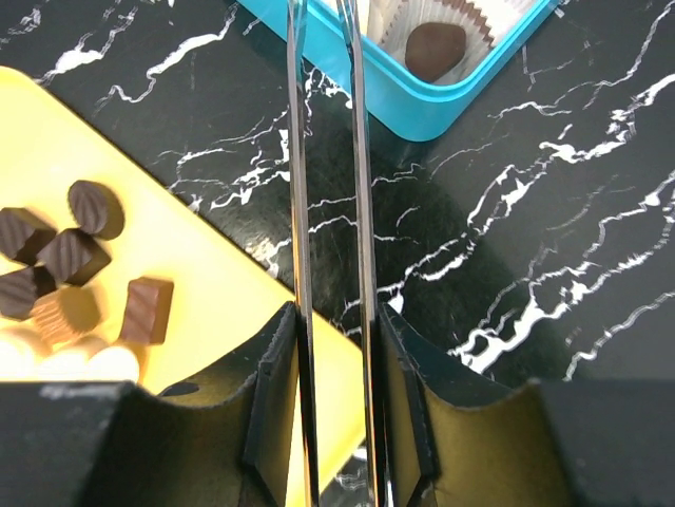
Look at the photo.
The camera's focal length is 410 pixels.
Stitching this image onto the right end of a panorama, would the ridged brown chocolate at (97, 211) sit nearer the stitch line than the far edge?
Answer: yes
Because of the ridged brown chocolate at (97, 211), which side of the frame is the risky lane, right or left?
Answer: left
